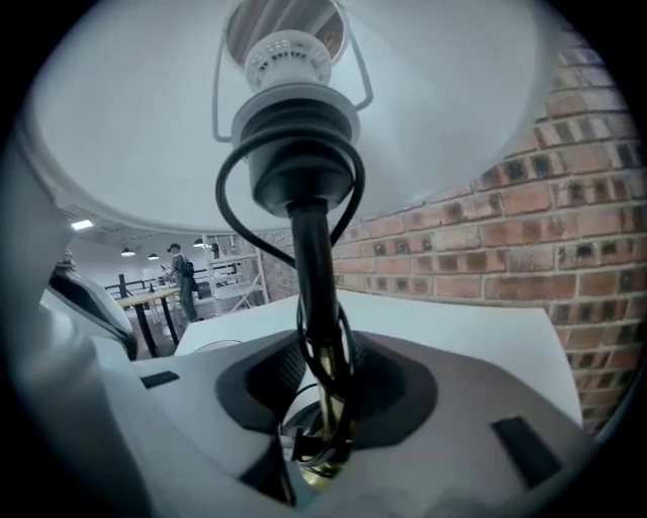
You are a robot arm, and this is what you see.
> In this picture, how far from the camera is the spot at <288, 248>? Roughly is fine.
It's 42 inches away.
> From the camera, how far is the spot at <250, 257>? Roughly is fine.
I'd say 69 inches.
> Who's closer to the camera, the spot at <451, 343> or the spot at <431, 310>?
The spot at <451, 343> sits closer.
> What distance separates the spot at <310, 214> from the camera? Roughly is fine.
It's 3 inches away.
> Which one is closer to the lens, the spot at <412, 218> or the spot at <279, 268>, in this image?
Closer: the spot at <412, 218>
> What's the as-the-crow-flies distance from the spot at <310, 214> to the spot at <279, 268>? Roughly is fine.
Approximately 51 inches.
